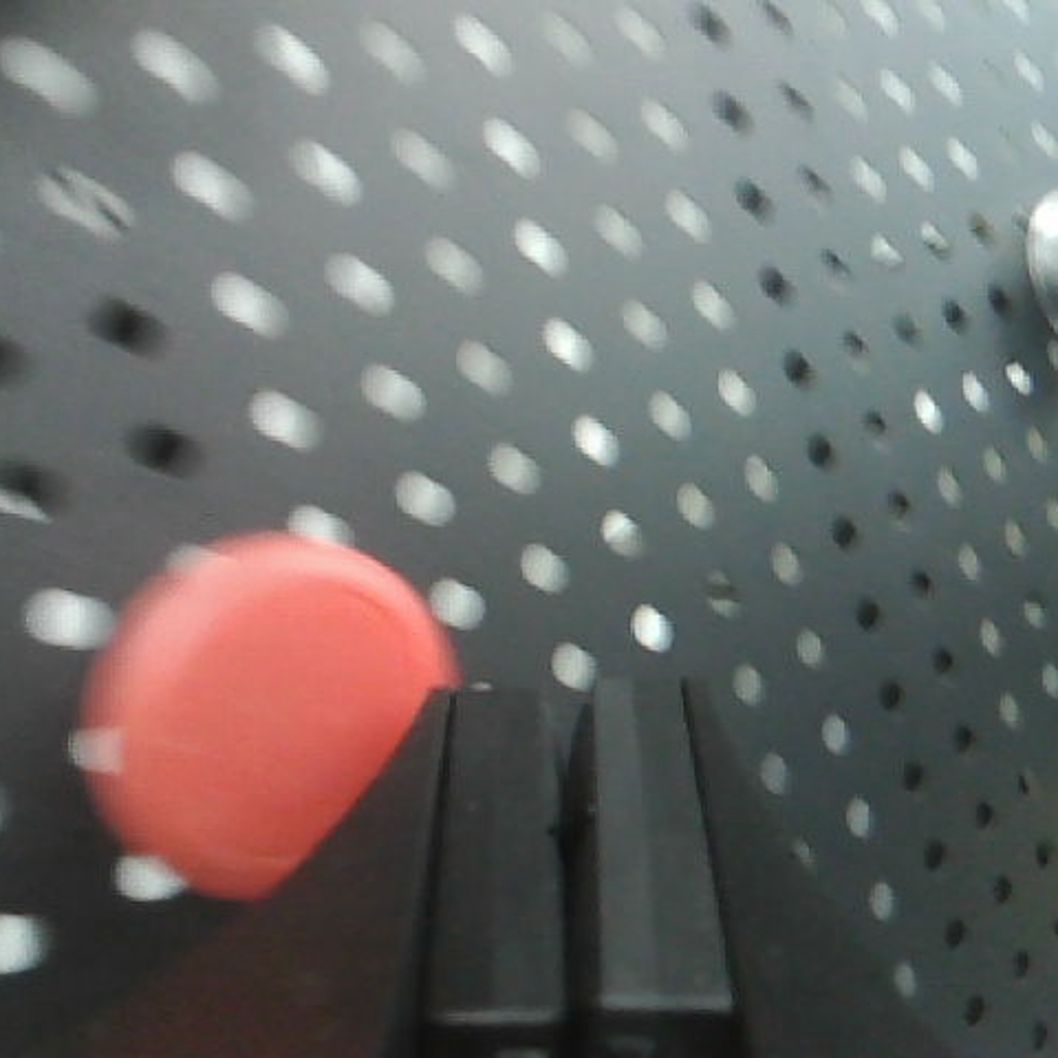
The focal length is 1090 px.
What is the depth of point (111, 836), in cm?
13.1
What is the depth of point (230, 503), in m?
0.141
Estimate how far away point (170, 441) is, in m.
0.138
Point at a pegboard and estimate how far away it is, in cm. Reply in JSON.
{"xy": [616, 314], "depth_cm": 17.8}
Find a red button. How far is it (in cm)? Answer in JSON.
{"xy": [263, 677], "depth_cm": 12.4}
